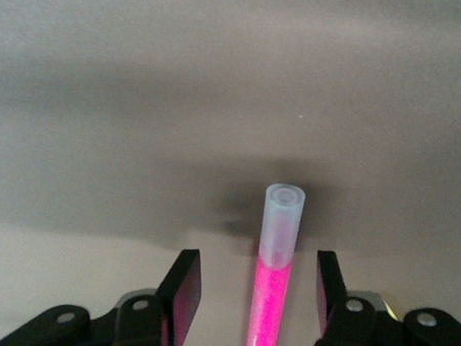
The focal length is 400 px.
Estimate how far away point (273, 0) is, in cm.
12.2
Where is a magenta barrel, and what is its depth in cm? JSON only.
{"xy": [269, 318], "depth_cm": 18.7}
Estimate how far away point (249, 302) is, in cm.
20.1
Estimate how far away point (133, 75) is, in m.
0.14
